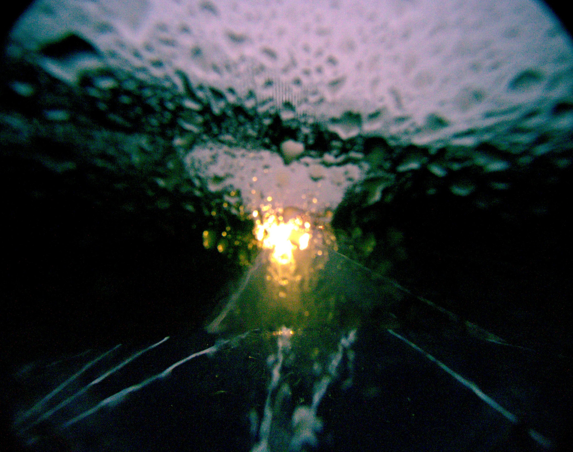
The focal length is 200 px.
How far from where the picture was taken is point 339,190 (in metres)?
42.8

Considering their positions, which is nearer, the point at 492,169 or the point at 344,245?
the point at 344,245

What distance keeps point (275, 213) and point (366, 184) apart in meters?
35.4

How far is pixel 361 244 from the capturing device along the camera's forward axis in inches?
553

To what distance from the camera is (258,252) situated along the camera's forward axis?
13021mm

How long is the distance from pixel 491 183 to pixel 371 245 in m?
12.9

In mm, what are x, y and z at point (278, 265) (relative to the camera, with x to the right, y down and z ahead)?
(-359, 1459, 7950)

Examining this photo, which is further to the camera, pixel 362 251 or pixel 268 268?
pixel 362 251

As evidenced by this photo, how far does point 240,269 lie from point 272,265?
1.31 metres

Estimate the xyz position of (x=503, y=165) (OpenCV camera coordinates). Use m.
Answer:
(17.34, -5.02, 16.20)

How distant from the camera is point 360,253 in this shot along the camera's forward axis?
1044 centimetres

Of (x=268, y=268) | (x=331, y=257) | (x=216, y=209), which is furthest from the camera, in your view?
(x=216, y=209)

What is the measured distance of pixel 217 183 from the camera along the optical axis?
198 feet

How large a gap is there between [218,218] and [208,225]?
18.5 feet

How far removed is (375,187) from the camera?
114ft

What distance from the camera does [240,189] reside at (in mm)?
29468

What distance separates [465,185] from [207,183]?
155 feet

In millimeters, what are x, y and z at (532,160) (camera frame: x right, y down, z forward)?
(28912, -8001, 23790)

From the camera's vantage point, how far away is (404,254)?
30.7ft

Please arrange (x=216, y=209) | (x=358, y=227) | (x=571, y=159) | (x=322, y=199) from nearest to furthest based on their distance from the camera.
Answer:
(x=322, y=199), (x=571, y=159), (x=216, y=209), (x=358, y=227)

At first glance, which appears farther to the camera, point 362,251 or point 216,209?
point 216,209

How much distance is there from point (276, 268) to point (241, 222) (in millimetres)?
26865

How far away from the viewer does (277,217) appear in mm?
3050
